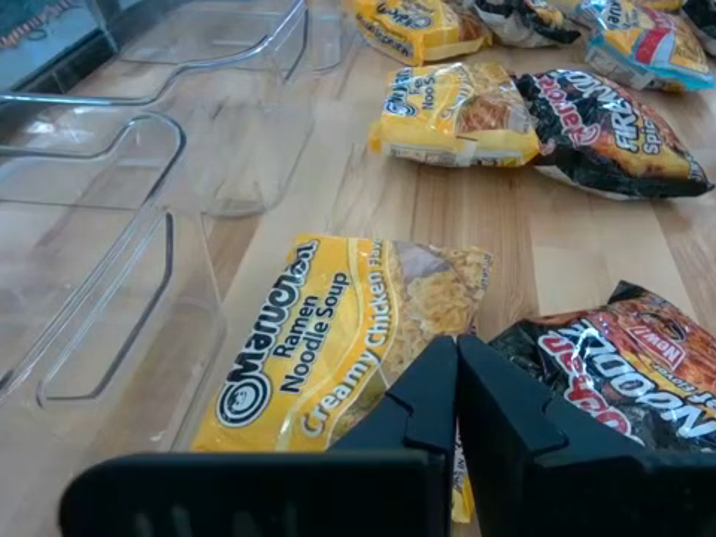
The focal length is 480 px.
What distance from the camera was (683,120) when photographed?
0.39m

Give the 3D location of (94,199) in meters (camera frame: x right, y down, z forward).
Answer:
(-0.179, -0.047, 0.350)

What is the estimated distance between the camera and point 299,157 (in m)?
0.38

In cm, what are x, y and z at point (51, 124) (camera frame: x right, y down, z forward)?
(-25.1, -11.9, 42.4)

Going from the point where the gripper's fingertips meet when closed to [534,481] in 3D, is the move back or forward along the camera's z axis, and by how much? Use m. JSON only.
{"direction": "back", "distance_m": 0.052}

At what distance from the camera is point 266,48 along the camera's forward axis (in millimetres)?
266

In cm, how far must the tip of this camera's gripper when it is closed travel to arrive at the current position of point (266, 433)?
10.5

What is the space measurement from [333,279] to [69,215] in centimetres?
20.7

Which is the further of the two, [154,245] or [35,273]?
[35,273]

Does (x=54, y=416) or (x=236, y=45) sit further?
(x=236, y=45)

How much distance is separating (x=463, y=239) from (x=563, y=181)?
87 millimetres

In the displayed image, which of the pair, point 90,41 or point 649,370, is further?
point 90,41

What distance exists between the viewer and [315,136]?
0.40 metres

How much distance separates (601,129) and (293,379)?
25.7 cm

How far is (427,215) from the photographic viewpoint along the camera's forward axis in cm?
31.9

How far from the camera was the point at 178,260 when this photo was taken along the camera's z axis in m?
0.20

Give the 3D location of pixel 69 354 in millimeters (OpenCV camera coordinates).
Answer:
(-79, 24, 141)

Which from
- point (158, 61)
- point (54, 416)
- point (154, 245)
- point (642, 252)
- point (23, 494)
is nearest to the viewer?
point (54, 416)

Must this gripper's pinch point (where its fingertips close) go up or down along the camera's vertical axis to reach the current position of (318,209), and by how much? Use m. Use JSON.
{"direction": "up", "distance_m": 0.060}

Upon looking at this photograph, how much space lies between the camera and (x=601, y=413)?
0.559 ft

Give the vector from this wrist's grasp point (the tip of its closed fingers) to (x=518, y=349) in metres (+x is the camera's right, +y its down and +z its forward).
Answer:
(0.048, 0.015, 0.095)

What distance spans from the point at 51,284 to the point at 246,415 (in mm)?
172

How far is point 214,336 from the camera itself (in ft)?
0.85

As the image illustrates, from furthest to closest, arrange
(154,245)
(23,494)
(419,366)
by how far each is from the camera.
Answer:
(23,494)
(154,245)
(419,366)

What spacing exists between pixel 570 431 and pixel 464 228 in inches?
10.03

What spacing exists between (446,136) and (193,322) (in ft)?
0.64

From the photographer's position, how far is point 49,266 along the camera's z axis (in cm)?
30.4
